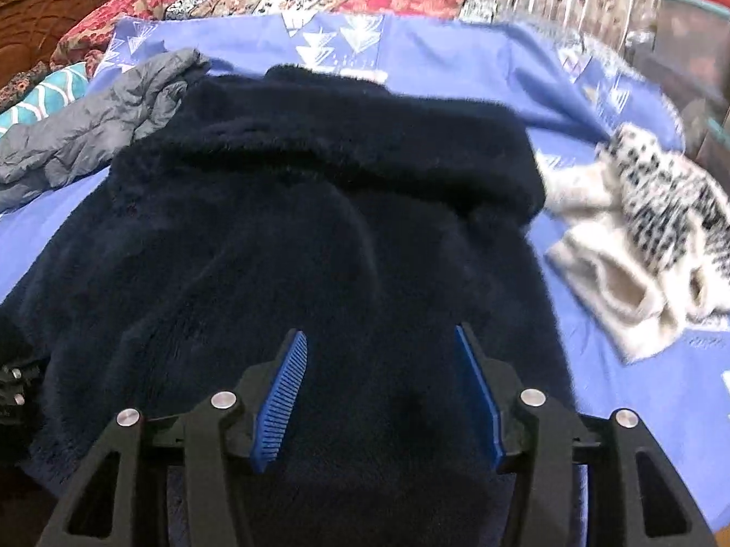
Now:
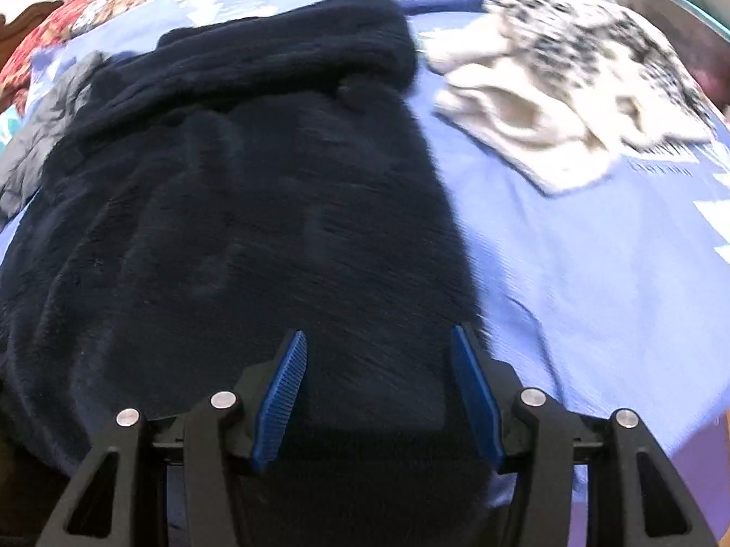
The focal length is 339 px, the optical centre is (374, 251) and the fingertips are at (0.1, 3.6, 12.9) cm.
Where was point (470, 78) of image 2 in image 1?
[588, 240]
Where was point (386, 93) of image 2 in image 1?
[517, 234]
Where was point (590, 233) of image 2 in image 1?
[649, 401]
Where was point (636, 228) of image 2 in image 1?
[679, 396]
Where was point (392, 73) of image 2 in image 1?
[521, 212]
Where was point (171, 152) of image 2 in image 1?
[287, 222]
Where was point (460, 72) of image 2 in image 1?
[580, 230]
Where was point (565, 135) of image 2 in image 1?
[650, 312]
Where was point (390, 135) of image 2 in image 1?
[524, 289]
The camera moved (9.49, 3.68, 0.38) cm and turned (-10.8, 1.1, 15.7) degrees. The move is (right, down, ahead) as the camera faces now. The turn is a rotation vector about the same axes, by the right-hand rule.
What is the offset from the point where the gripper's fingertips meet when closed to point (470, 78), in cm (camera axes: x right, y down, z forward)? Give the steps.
Match in image 1: (588, 240)
Lens distortion: too large to triangulate
Depth ≈ 25.9 cm
Right of the camera ≈ 8.3 cm
Down from the camera ≈ -15.0 cm
From the fingertips = (right, down, depth) − fingertips = (8.3, -15.0, 25.9) − (0.1, 3.6, 12.9) = (8.2, -18.6, 13.0) cm
Is that point where the fingertips would close? no
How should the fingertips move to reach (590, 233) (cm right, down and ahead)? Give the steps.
Match in image 1: (649, 401)
Lens distortion: too large to triangulate
Depth ≈ 20.9 cm
Right of the camera ≈ 15.7 cm
Down from the camera ≈ -1.3 cm
From the fingertips = (right, down, depth) − fingertips = (15.7, -1.3, 20.9) − (0.1, 3.6, 12.9) = (15.6, -4.9, 8.0) cm
Is that point where the fingertips would close? no
